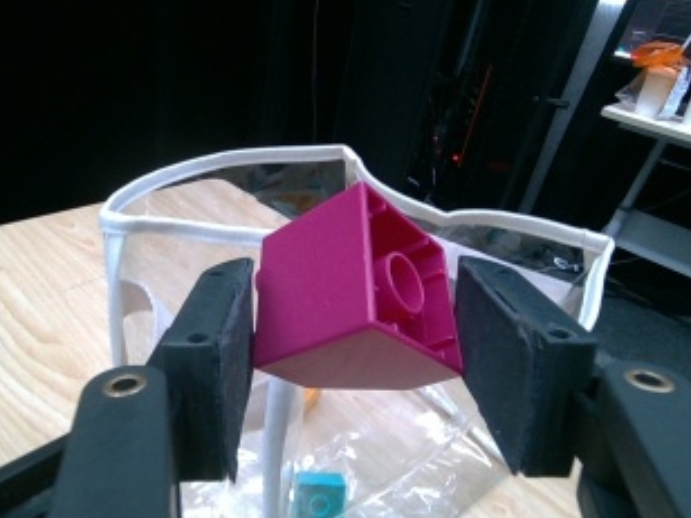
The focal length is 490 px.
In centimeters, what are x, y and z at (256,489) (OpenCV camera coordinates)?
(-6.1, 15.8, 32.8)

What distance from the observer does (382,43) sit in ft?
5.035

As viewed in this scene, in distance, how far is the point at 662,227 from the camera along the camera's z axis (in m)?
1.733

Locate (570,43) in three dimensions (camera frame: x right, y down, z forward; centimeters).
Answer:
(64.7, -62.1, 144.3)

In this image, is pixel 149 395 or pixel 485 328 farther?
pixel 485 328

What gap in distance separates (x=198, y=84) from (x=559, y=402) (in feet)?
5.315

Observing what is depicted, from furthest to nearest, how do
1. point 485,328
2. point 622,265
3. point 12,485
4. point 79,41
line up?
point 622,265 > point 79,41 > point 485,328 > point 12,485

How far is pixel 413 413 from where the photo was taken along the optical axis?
0.415 m

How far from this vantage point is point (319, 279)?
0.290 feet

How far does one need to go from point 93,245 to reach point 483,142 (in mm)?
1759

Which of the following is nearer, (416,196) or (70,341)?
(70,341)

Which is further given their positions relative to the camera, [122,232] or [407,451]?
[407,451]

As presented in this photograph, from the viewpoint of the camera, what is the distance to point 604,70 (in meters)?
1.742

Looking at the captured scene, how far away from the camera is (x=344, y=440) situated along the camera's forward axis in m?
0.378

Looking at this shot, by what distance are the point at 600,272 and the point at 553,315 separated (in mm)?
204

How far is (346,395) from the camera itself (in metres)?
0.417

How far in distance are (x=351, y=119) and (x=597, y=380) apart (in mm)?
1674

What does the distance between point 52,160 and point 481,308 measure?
149.3 cm

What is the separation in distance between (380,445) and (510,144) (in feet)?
4.933

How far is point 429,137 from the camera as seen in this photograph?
204.9 cm

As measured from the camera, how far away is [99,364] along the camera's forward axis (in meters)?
0.392

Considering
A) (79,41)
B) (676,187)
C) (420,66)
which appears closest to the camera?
(79,41)

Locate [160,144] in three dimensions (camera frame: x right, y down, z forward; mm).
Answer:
(-588, -363, 1512)
